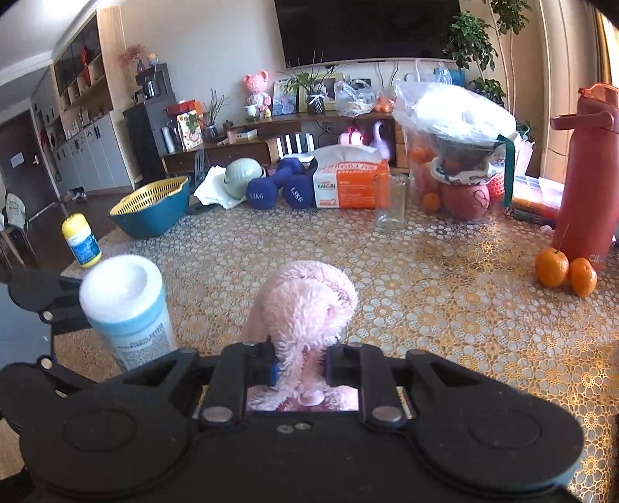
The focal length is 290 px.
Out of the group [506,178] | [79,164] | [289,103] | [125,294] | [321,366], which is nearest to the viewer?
[321,366]

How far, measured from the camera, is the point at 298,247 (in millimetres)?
426

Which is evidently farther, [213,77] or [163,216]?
[213,77]

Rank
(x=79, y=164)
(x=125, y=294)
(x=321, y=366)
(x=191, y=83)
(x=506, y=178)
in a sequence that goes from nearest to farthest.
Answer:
1. (x=321, y=366)
2. (x=125, y=294)
3. (x=506, y=178)
4. (x=191, y=83)
5. (x=79, y=164)

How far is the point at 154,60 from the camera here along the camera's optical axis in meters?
1.907

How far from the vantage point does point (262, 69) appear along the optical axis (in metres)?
1.797

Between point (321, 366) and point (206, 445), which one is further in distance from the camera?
point (321, 366)

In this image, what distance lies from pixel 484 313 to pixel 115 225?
253.5 cm

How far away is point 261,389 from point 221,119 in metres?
2.537

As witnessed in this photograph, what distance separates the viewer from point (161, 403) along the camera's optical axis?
5.3 cm

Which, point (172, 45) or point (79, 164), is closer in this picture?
point (172, 45)

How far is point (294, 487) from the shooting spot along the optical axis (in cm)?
3.8

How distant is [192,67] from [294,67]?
105.3 centimetres

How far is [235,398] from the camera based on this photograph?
61 mm

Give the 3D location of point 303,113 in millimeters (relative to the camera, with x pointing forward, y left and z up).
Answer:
(1800, 3, 1035)

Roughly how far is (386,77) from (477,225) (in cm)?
161.6

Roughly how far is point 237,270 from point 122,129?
10.141 feet

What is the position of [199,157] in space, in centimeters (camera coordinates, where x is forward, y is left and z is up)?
(56.9, 22.7, 23.2)

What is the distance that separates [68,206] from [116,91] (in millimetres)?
2174

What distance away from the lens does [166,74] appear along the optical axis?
206.3cm

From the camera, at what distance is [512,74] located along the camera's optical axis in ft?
3.296

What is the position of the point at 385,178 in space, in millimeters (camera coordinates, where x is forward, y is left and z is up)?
(397, -118, 125)

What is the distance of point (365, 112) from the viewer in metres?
1.461
